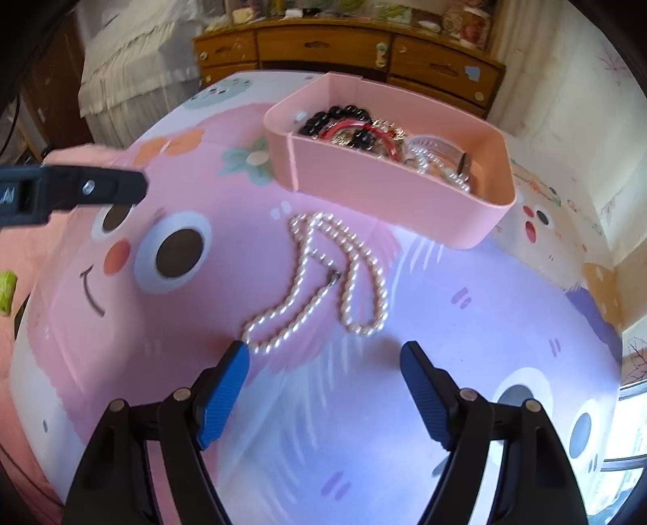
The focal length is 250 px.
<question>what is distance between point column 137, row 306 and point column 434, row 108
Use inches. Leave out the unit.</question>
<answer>11.3</answer>
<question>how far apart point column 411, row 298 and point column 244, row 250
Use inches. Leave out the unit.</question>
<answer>4.1</answer>
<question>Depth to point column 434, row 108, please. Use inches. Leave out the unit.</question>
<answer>6.6</answer>
